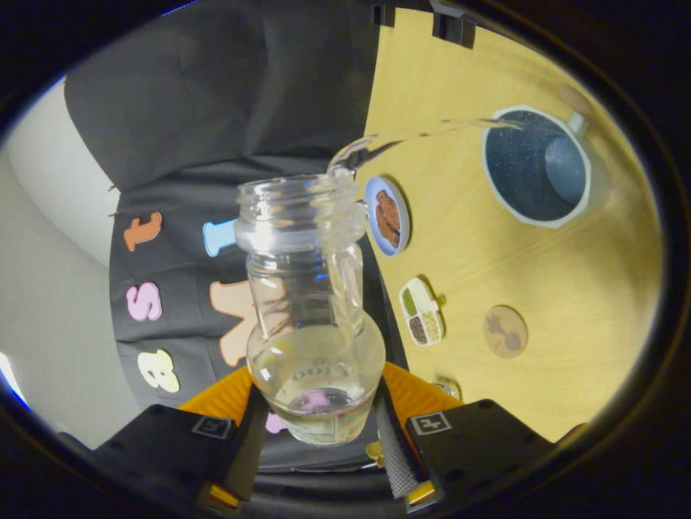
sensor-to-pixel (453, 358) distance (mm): 382
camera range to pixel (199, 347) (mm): 687
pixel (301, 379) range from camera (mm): 85
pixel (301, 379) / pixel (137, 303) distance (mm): 1078
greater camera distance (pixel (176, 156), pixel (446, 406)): pixel (176, 156)
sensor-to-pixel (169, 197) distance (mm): 830
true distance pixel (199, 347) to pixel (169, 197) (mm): 771
